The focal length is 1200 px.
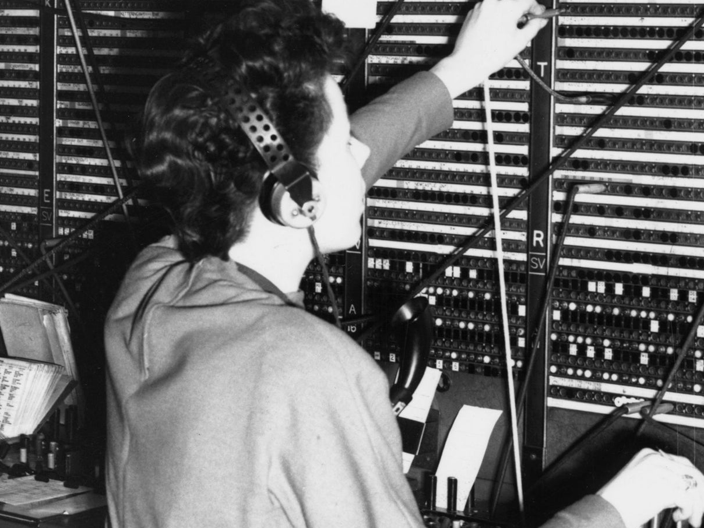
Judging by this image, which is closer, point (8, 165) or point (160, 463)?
point (160, 463)

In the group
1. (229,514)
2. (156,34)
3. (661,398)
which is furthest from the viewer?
(156,34)

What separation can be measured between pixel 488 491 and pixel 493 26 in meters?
0.95

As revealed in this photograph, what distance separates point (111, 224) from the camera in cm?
281

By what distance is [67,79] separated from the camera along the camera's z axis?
2809mm

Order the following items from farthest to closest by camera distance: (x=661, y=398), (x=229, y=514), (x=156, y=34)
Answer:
(x=156, y=34) → (x=661, y=398) → (x=229, y=514)

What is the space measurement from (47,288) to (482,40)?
1323 mm

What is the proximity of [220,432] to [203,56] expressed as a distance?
51cm

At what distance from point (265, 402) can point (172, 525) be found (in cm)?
20

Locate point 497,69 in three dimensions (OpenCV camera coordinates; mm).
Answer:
(263, -352, 2174)

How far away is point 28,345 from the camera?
290 centimetres

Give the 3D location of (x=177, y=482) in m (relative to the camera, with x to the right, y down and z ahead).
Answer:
(-0.21, 0.26, 1.43)

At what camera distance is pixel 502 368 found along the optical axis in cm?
241

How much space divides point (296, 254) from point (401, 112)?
21.7 inches

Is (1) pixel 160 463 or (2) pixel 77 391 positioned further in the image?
(2) pixel 77 391

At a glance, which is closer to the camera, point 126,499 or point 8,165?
point 126,499

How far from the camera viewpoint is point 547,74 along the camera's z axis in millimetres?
2287

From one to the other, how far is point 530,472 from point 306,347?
116cm

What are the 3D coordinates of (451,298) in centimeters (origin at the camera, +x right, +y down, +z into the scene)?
(20, 7, 245)

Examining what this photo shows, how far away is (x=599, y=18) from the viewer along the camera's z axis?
7.35ft

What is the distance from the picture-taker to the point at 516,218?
2359 mm

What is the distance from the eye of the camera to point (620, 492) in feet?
5.04

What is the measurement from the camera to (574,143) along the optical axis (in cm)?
227
